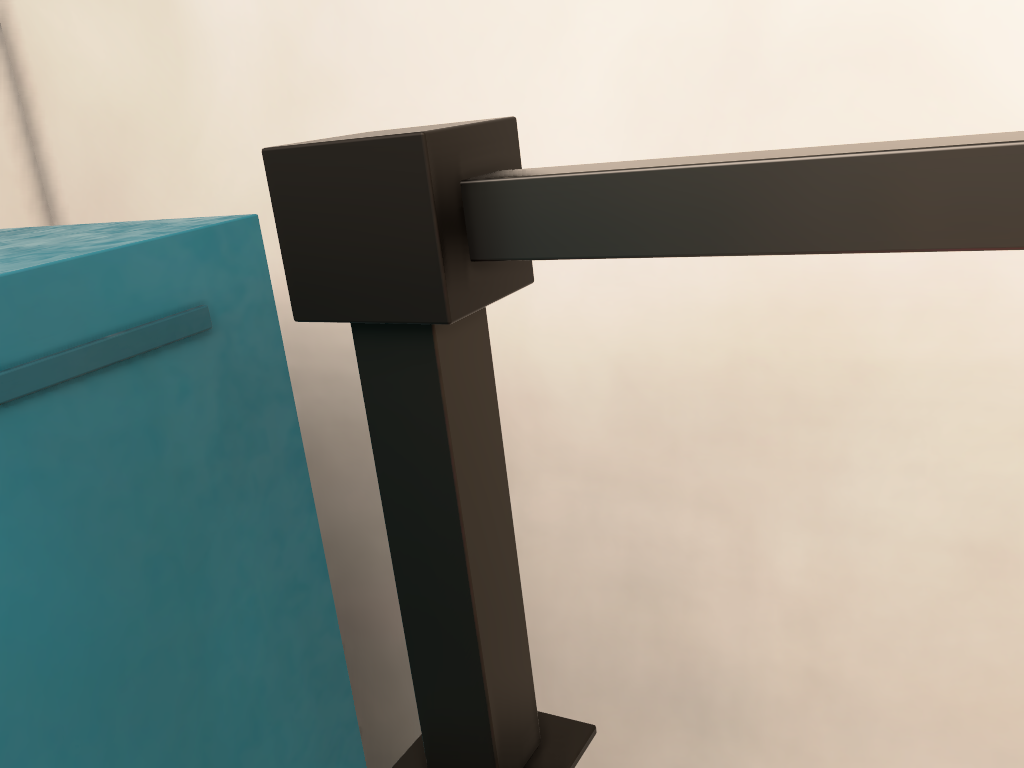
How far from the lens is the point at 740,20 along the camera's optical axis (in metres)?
0.861

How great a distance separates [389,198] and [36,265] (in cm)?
29.2

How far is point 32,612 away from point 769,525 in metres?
0.719

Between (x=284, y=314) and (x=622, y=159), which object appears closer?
(x=622, y=159)

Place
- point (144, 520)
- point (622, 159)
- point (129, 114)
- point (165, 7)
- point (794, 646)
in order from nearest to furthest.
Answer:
1. point (144, 520)
2. point (622, 159)
3. point (794, 646)
4. point (165, 7)
5. point (129, 114)

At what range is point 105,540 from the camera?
2.216 ft

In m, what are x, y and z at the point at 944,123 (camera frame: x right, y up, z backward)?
(0.379, 0.228, -0.809)

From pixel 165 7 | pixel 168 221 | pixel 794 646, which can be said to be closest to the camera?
pixel 168 221

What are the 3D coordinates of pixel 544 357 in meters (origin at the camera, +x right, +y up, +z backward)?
(0.038, 0.031, -1.081)

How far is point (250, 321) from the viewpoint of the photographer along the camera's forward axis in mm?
792

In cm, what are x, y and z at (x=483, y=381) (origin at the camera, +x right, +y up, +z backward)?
(-1.8, 0.2, -57.0)

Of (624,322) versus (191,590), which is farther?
(624,322)

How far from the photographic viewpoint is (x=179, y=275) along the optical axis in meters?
0.723

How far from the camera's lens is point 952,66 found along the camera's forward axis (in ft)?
2.599

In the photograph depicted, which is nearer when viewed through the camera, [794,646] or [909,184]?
[909,184]

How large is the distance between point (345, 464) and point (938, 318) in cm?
78.3

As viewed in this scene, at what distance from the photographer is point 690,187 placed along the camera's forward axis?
0.433m

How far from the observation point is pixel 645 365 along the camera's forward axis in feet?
3.352

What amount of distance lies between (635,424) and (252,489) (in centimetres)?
44.5

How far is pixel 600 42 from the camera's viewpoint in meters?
0.931

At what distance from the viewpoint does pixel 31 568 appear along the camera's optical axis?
0.626 meters

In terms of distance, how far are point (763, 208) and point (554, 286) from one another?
62.9 centimetres

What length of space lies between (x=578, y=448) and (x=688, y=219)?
678 millimetres
